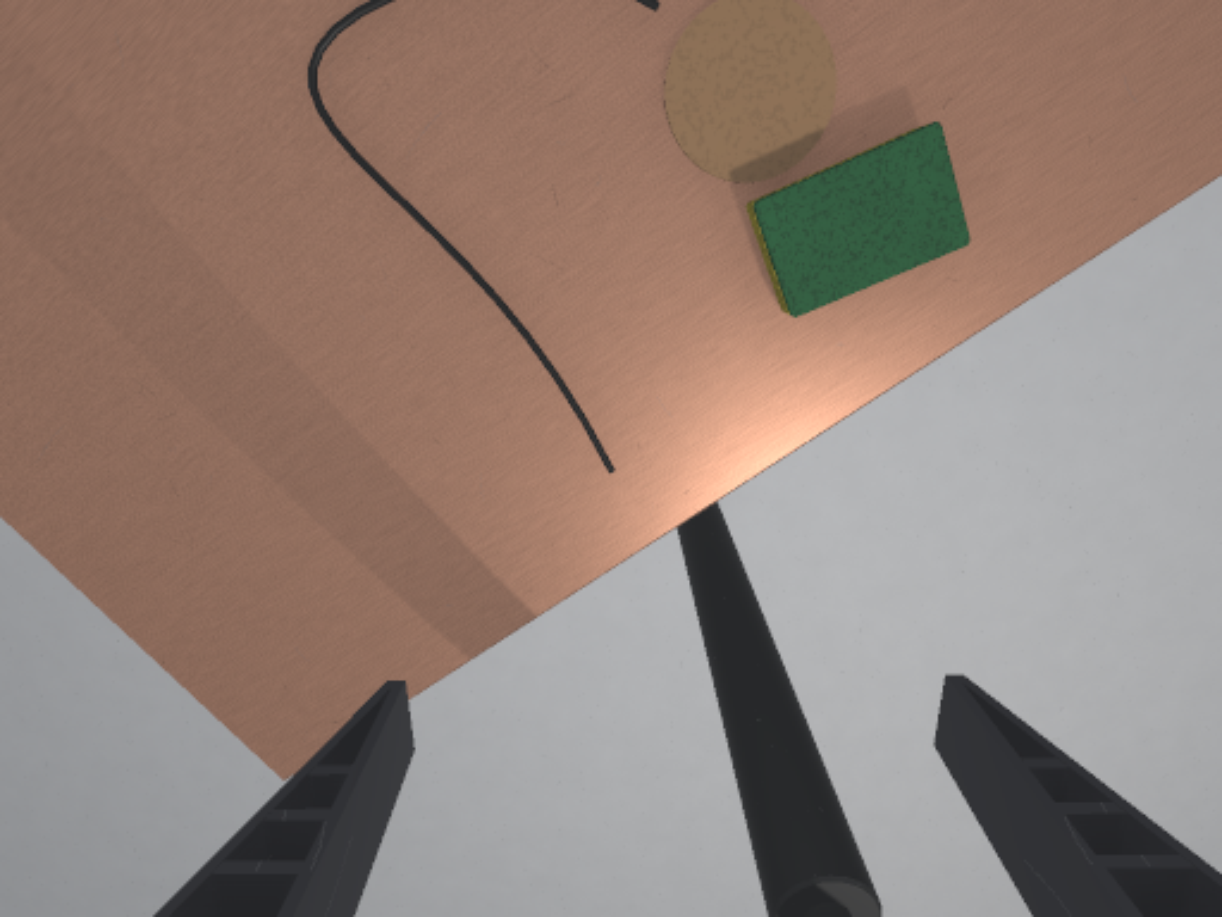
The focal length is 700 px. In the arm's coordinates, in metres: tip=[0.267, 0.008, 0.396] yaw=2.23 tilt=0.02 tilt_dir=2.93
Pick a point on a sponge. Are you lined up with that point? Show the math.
Sponge: pixel (860, 220)
Where the gripper would land: (627, 381)
Error right in the image ≈ 0.130 m
Error up in the image ≈ 0.093 m
Image right, in the arm's axes = (cos(yaw), sin(yaw)) = (cos(2.23), sin(2.23)) = (-0.612, 0.790)
Image up, in the arm's axes = (-sin(yaw), cos(yaw)) = (-0.790, -0.612)
Move = error right × image right + error up × image up = 0.130 × (-0.612, 0.790) + 0.093 × (-0.790, -0.612) = (-0.153, 0.046) m
Target = tip + move = (0.267, 0.008) + (-0.153, 0.046) = (0.114, 0.054) m
Length of the move = √((-0.153)² + 0.046²) = 0.160 m
Lined up (within 0.02 m)? 0.160 ≥ 0.02, so no
